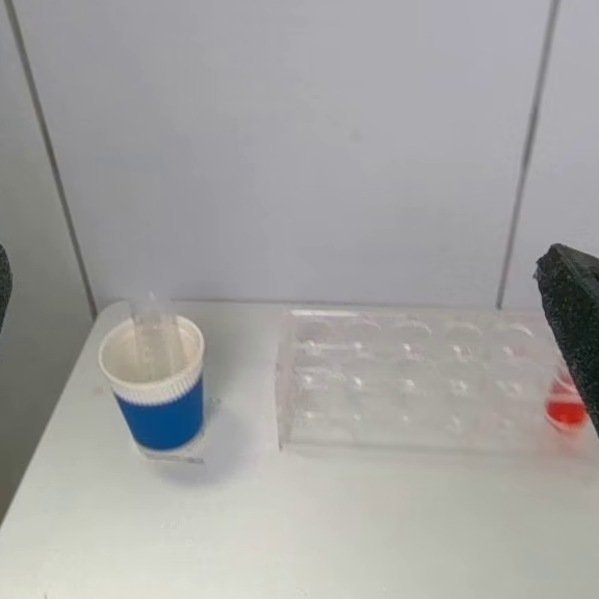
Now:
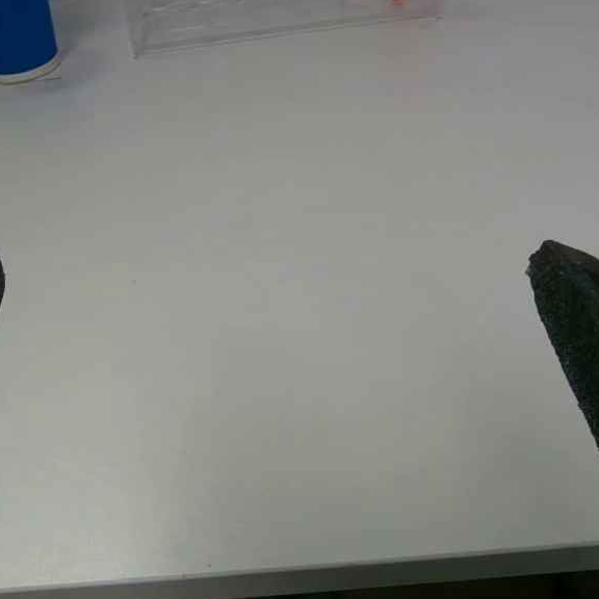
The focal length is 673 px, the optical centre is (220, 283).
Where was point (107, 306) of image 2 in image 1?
out of view
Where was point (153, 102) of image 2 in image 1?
[298, 542]
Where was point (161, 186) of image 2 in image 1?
out of view
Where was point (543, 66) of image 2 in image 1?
out of view
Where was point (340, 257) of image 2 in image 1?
out of view
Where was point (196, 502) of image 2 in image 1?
out of view
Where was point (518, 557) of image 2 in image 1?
out of view
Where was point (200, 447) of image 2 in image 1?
out of view
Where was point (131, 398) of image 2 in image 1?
out of view
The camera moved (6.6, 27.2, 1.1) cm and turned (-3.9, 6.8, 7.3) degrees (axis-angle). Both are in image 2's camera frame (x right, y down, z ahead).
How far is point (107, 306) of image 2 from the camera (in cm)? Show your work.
In image 1: out of view, so can't triangulate
Depth by eye ~ 32.0 cm
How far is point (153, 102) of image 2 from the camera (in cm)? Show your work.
In image 1: (298, 542)
Lens distortion: small
Corrected for the turn = (298, 542) rotated by (3.9, -6.8, -7.3) degrees = (245, 482)
Disparity in y = 482 - 102 = 380 px
Pixels from centre = 482 - 283 = 199 px
Depth = (focal length * move down - pixels from centre * move ahead) / disparity = (673 * 27.2 - 199 * 1.1) / 380 = (18305.6 - 218.9) / 380 = 18086.7 / 380 = 47.6 cm
